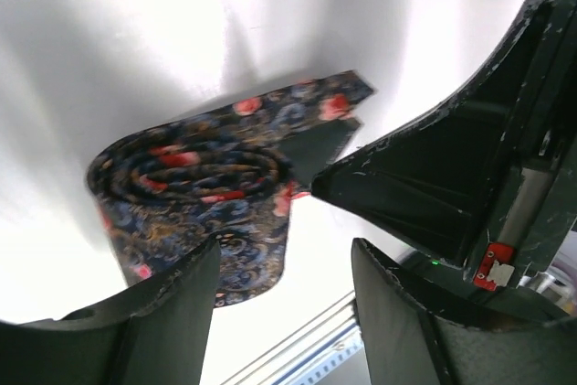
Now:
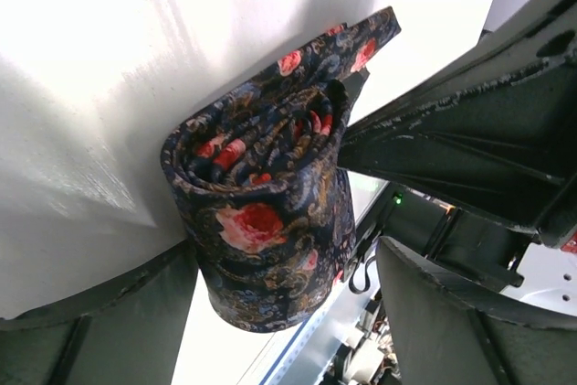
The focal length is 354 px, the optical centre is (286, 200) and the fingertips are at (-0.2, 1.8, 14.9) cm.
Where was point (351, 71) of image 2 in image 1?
[323, 119]
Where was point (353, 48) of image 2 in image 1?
[316, 100]
